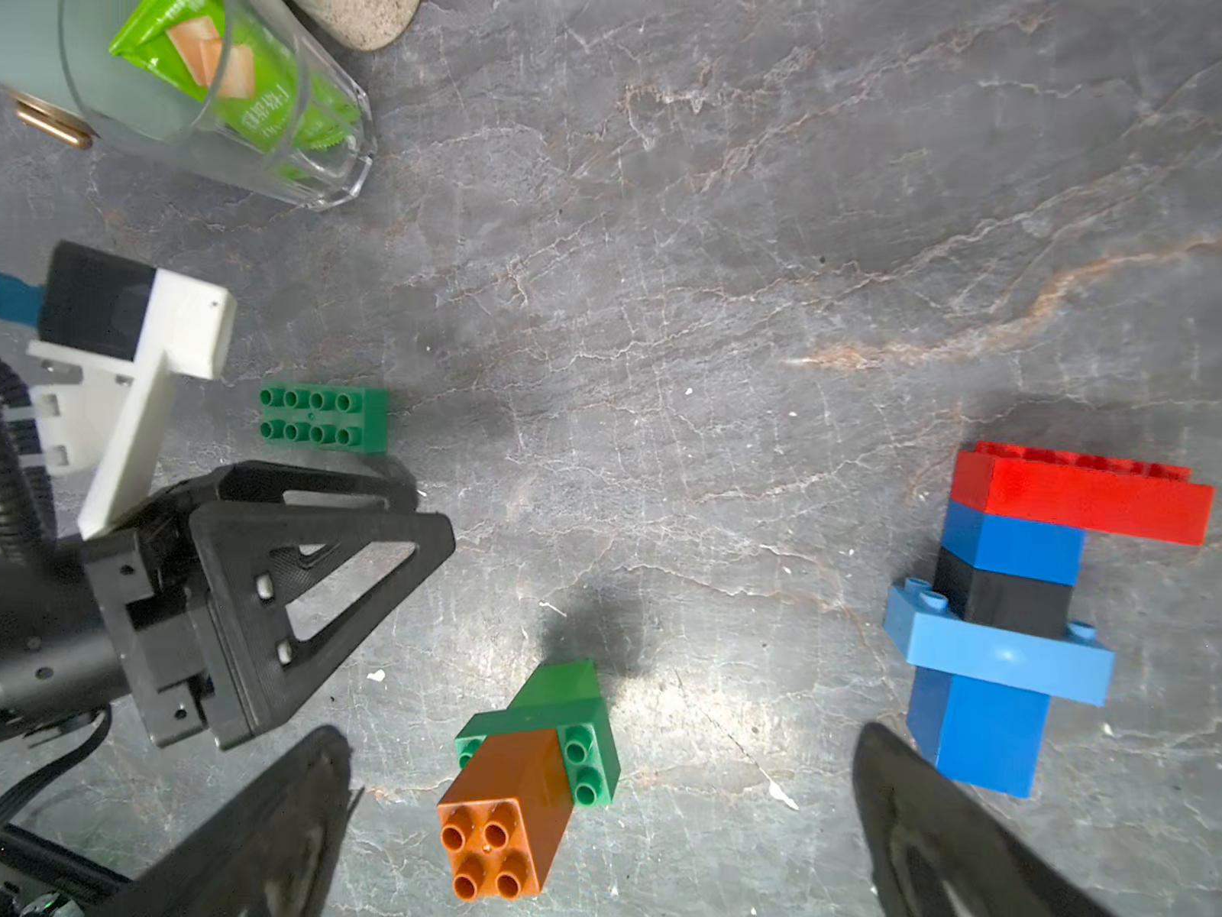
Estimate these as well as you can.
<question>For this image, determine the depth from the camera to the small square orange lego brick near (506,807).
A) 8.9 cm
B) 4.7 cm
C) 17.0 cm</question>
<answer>C</answer>
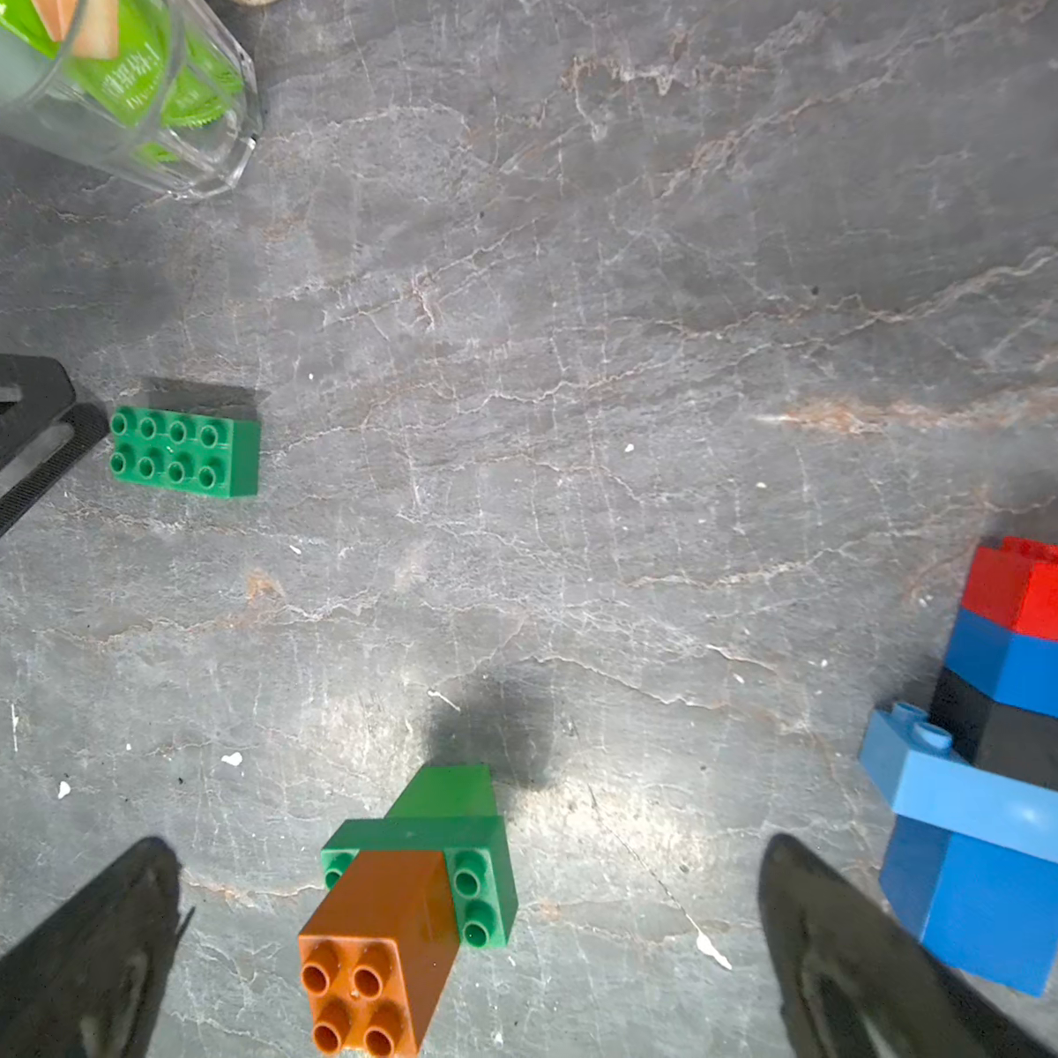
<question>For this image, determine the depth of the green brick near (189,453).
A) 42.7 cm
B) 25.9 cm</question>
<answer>B</answer>
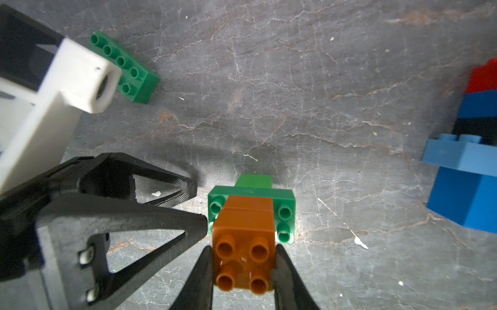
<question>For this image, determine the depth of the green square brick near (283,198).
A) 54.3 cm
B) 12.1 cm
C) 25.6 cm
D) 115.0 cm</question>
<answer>B</answer>
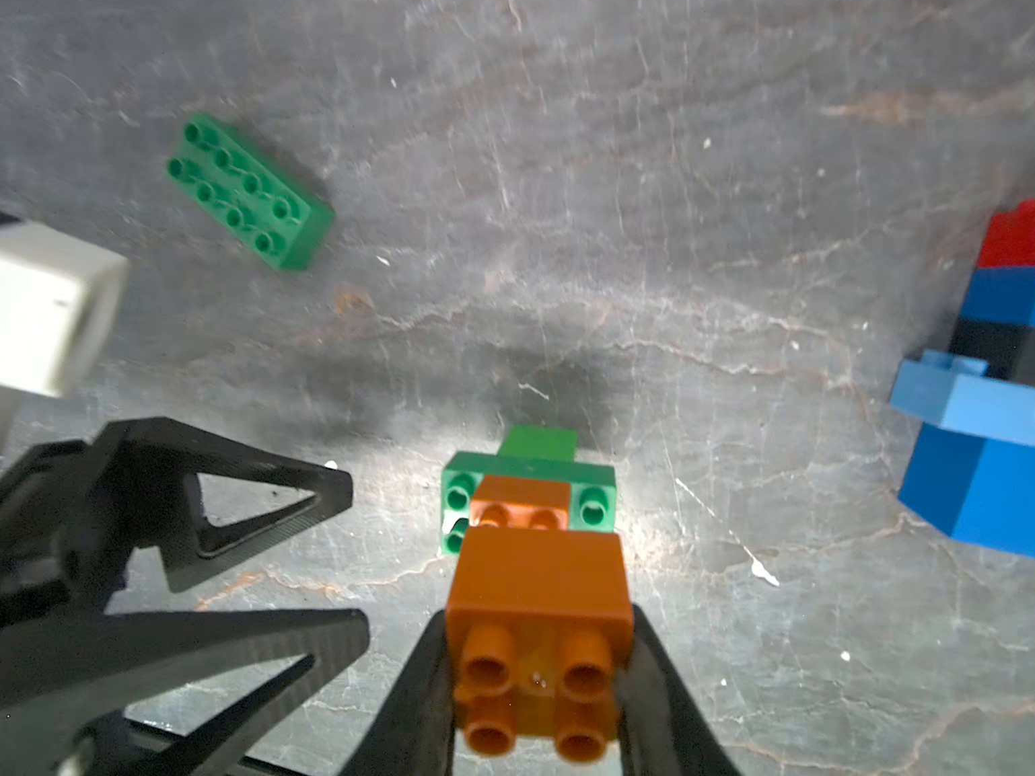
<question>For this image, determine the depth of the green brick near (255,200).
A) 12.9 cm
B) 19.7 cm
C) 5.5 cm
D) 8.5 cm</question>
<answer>B</answer>
